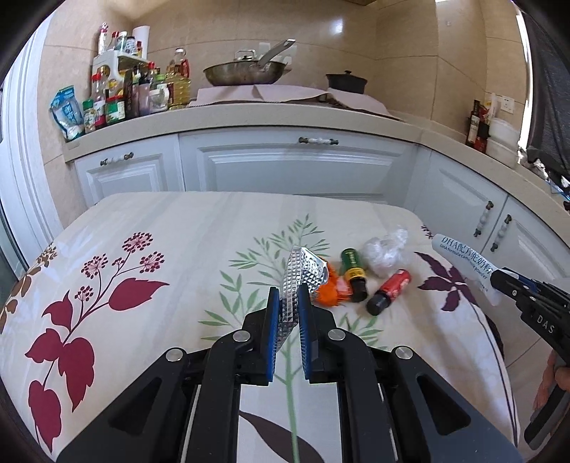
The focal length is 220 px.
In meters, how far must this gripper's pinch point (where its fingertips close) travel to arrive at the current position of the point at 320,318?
0.040

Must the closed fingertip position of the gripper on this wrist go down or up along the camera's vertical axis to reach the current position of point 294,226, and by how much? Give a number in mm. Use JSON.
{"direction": "up", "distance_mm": 55}

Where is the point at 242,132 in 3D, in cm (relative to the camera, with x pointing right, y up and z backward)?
(-12.2, 28.2, -52.1)

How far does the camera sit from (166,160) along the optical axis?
503mm

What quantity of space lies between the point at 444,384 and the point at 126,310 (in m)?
0.272

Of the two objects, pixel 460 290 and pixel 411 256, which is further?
pixel 411 256

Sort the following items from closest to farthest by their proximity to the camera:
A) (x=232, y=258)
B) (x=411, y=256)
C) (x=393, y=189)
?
1. (x=232, y=258)
2. (x=411, y=256)
3. (x=393, y=189)

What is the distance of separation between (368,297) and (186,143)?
55.6 centimetres

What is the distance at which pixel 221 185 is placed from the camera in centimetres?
60.3

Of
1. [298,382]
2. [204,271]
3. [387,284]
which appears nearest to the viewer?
[298,382]

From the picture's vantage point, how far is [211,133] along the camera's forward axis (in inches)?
19.76

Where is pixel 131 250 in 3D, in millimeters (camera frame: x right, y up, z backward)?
(-235, -17, -267)

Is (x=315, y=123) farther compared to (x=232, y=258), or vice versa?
(x=315, y=123)

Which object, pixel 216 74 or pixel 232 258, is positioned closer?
pixel 232 258

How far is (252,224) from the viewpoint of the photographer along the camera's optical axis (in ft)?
1.103

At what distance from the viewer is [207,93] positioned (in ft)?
1.835

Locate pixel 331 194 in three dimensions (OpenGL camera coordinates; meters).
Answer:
(0.142, 0.147, -0.700)

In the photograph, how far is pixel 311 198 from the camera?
1.404 ft

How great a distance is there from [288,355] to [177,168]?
55.6 centimetres

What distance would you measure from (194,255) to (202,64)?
3.352ft

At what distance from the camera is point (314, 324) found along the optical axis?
3.46 inches

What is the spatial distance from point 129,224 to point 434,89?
1090 mm

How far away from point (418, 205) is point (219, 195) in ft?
2.309

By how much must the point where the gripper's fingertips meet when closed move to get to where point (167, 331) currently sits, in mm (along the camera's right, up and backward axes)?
(-116, -55, -45)

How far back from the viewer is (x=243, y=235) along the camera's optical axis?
0.311m

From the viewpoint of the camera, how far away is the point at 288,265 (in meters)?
0.139

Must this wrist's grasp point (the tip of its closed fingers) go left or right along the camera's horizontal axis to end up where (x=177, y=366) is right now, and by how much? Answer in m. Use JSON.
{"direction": "left", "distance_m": 0.038}
